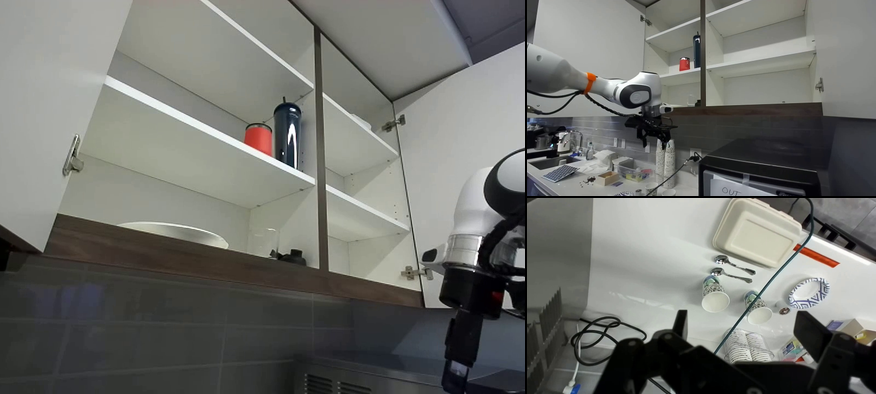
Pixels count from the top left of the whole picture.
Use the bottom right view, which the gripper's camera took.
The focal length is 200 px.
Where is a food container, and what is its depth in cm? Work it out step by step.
Position in the image: (758, 239)
Endpoints: (722, 217), (792, 249)
Apparent span = √((792 − 722)² + (249 − 217)²) = 77 px
Actual span ≈ 21.7 cm
Distance = focal length × actual span ÷ apparent span = 200 × 21.7 ÷ 77 = 56.4 cm
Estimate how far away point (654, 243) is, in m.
0.589
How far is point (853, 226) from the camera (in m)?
1.446
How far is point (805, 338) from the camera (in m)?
0.143
